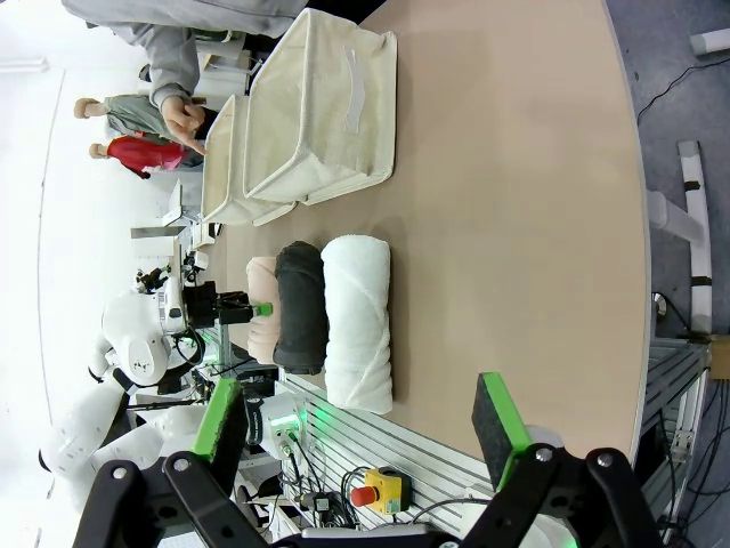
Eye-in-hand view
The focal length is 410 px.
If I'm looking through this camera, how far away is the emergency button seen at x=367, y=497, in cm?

68.2

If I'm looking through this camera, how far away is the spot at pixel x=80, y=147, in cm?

397.2

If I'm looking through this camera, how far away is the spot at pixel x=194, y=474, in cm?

10.0

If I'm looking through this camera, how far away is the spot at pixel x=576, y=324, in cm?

30.4

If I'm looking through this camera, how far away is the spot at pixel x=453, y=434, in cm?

42.1

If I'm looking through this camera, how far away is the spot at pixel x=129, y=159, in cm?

343.3

